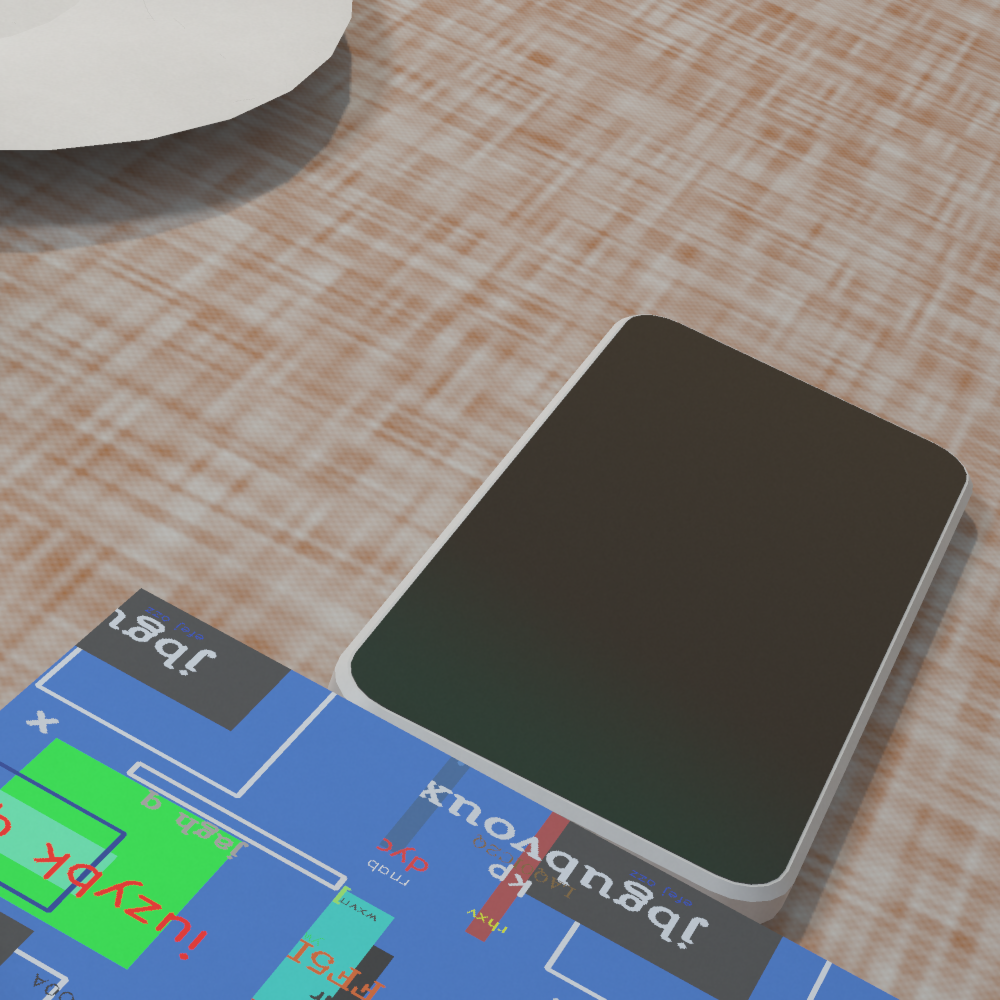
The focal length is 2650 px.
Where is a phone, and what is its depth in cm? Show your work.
Pixel: (671, 607)
Edges: (482, 485), (876, 699)
Size in the image = √((876 - 482)² + (699 - 485)²) = 448 px
Real size ≈ 7.5 cm
Distance from the camera = focal length × real size / size in the image = 2650 × 7.5 / 448 = 44.4 cm
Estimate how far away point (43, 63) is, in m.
0.520
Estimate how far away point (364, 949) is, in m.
0.312
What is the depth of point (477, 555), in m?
0.430
